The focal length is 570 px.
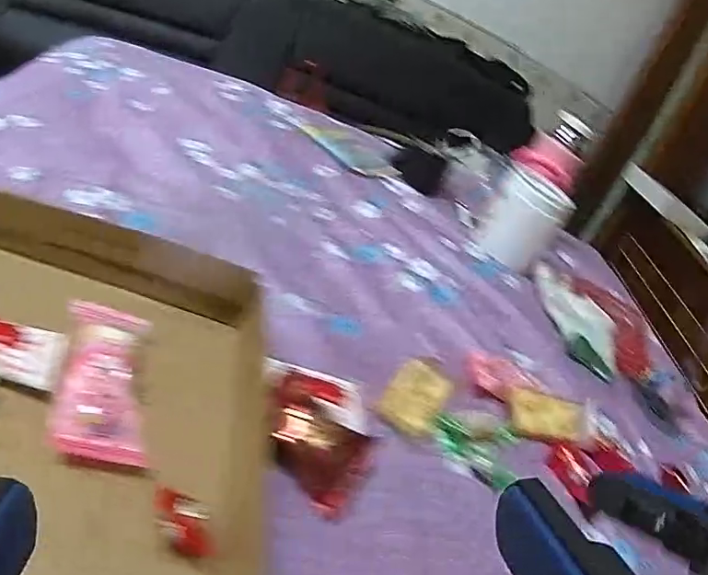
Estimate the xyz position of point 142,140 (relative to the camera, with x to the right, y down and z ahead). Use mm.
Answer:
(-191, -138, 484)

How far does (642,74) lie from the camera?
1652mm

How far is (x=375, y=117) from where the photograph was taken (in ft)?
5.271

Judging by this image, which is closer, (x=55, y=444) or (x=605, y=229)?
(x=55, y=444)

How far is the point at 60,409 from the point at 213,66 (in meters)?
1.411

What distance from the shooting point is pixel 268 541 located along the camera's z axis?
240mm

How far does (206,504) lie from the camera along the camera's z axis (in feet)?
0.775

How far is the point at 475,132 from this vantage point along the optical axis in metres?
1.727

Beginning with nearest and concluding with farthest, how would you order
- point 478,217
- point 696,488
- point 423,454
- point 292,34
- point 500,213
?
point 423,454 < point 696,488 < point 500,213 < point 478,217 < point 292,34

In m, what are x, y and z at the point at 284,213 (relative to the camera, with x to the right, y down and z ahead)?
(-0.060, -0.065, 0.494)

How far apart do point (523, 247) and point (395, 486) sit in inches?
16.12

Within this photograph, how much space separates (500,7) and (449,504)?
6.035ft

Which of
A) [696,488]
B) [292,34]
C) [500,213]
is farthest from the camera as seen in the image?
[292,34]

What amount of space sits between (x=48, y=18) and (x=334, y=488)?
152.4 centimetres

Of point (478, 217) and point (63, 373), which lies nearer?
point (63, 373)

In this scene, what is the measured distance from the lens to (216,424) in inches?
10.93

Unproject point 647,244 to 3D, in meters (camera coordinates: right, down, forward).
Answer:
(0.844, -0.130, 1.462)

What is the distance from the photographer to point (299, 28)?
1.464 m

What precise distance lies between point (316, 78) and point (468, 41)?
2.346 feet

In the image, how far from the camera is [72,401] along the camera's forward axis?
22.3cm

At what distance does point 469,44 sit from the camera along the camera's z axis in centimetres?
179.0

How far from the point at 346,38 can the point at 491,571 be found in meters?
1.515

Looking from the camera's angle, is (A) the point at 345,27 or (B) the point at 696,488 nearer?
(B) the point at 696,488
